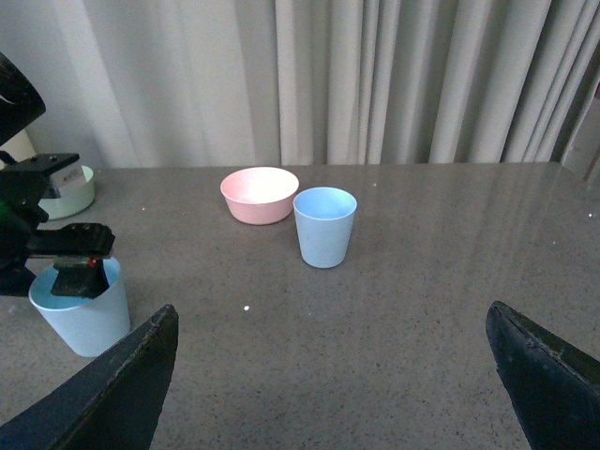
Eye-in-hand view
Input: How long is the cup near column 323, row 210 at its longest point? (in cm) Digits only.
Output: 10.6
